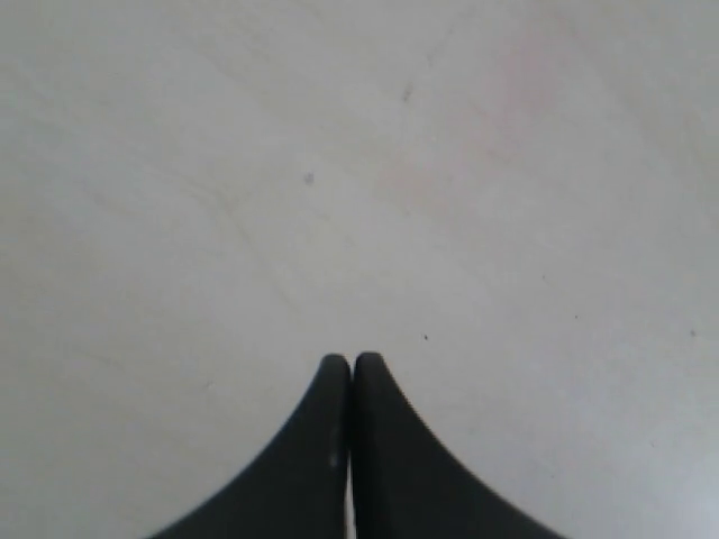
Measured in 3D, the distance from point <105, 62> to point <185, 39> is 0.028 m.
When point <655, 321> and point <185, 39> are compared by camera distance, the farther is point <655, 321>.
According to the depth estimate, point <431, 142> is 0.217 m from the camera.
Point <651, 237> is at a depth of 0.246 m.
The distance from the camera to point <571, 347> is 0.251 m.
